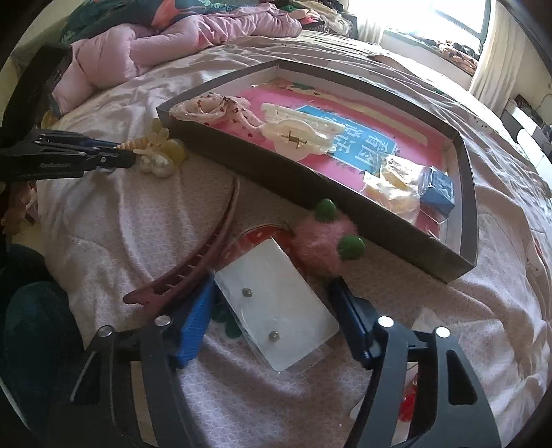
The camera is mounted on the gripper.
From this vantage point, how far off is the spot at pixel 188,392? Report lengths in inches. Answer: 2.9 in
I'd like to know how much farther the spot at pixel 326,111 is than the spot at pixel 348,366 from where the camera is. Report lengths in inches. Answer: 5.6 in
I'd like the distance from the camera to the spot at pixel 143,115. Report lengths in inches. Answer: 8.6 in
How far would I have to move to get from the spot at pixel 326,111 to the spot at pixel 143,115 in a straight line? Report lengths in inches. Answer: 9.6 in
